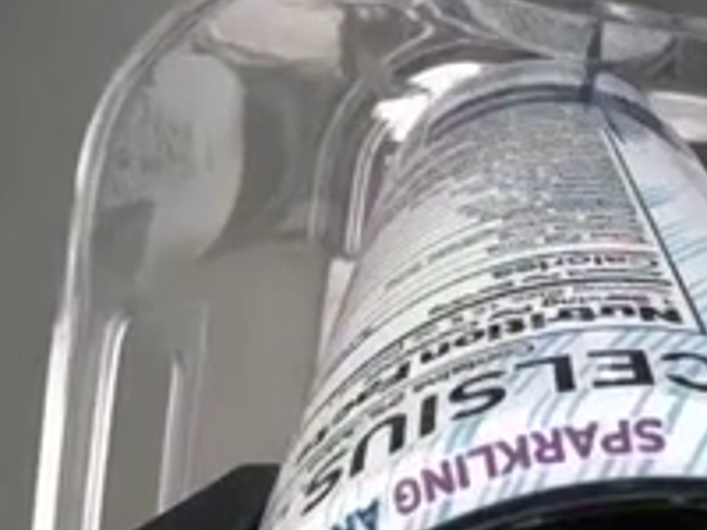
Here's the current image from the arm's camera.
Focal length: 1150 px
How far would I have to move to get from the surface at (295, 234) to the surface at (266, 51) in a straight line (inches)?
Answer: 1.5 inches
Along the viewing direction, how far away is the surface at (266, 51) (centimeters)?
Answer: 23.0 centimeters
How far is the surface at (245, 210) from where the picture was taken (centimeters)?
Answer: 24.1 centimeters
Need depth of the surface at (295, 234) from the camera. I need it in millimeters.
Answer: 241 millimeters
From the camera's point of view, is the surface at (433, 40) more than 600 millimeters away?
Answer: no
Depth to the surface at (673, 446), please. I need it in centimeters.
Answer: 6.5 centimeters
